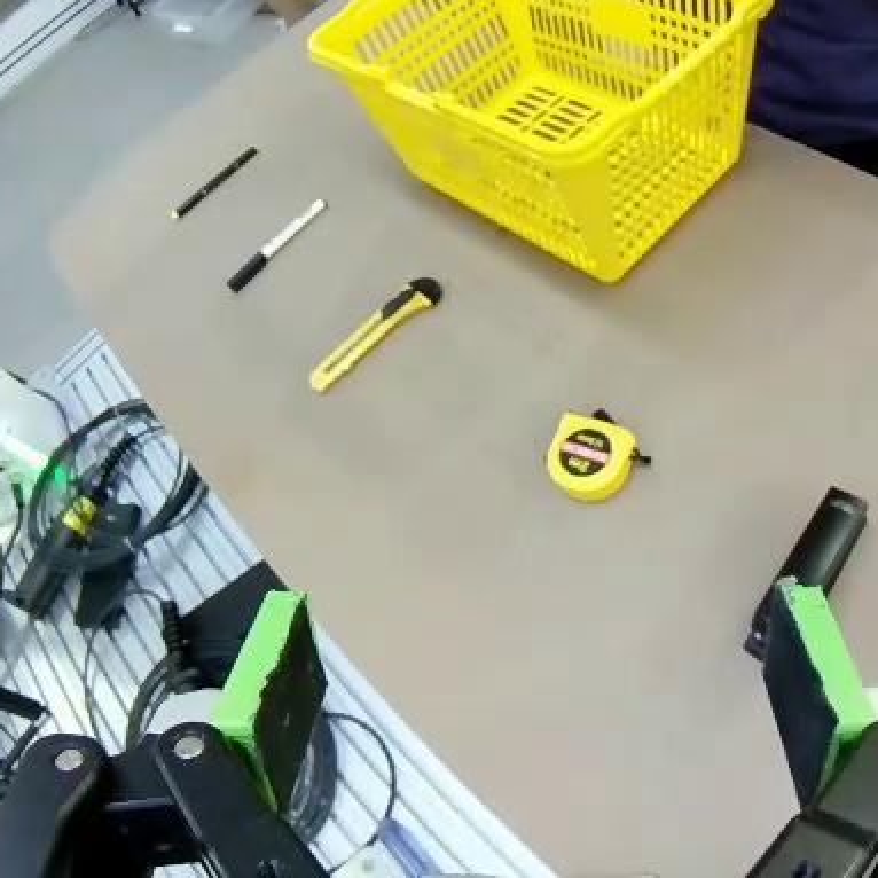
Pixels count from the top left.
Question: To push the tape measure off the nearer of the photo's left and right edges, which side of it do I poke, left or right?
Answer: left

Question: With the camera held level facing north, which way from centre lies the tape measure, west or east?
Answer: east

